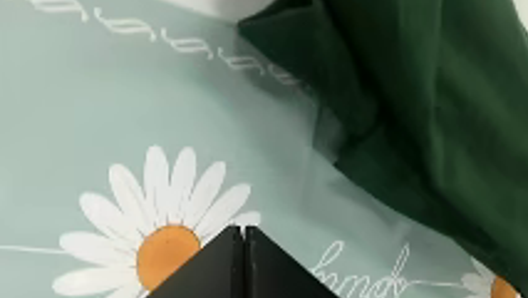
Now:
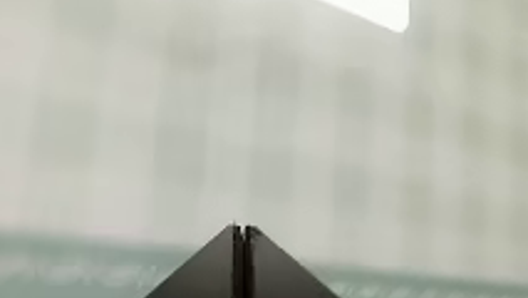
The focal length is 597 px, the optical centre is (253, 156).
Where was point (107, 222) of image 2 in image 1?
out of view
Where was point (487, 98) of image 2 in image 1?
out of view
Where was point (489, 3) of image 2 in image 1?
out of view
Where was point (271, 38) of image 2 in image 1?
out of view
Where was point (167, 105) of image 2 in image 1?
out of view
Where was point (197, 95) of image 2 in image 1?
out of view
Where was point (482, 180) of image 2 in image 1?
out of view
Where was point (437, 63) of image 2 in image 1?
out of view
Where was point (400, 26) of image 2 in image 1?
out of view
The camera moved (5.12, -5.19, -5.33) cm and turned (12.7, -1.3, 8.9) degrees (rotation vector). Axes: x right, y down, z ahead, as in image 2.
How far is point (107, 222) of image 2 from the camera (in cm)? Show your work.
Same point in image 1: out of view, so can't triangulate
Estimated depth ≈ 37.4 cm
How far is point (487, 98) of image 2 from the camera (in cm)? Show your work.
Same point in image 1: out of view, so can't triangulate
Estimated depth ≈ 60.2 cm
